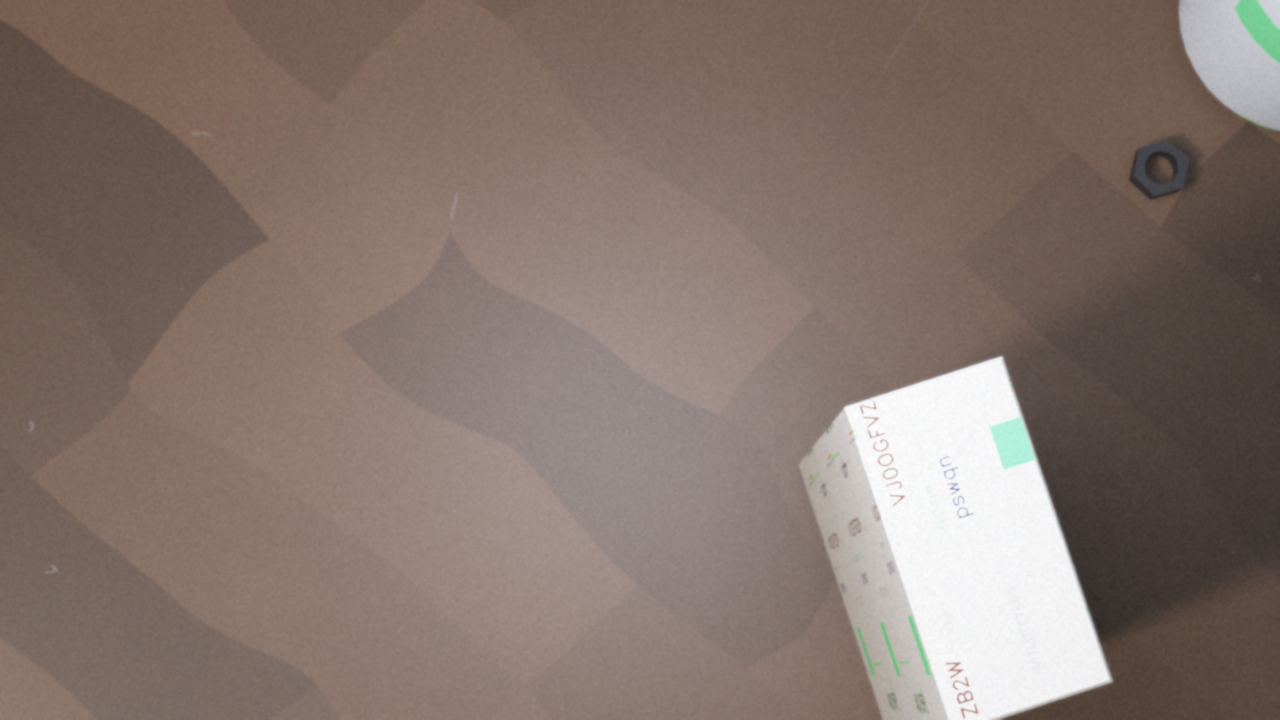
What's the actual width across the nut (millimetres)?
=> 18
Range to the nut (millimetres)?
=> 901
